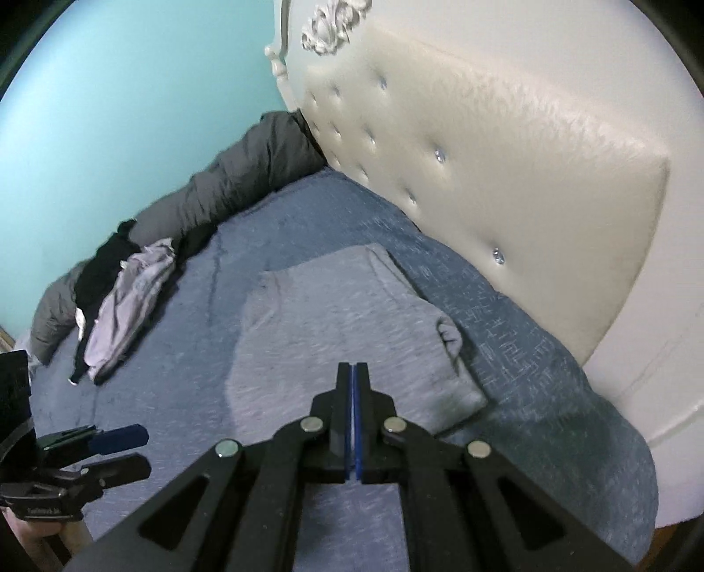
**If you measured from the camera, how much farther would the crumpled pale lilac garment @ <127, 303> be than the point at <134, 372>?**
2.7 inches

**What distance separates the point at <235, 304> from the camera?**
19.0 inches

**Given the point at <539, 223> and the long dark grey bolster @ <228, 184>, return the one farther from the camera.**
the long dark grey bolster @ <228, 184>

**I want the one farther from the camera, the point at <240, 424> or the point at <205, 368>.**
the point at <205, 368>

**Compute the depth of the point at <498, 163> in camera coordinates.**
7.9 inches

**how far away is the point at <336, 419> from the camera in this shot**
3.2 inches

**distance the point at <539, 223> and the long dark grey bolster @ <228, 184>**
33.0 inches

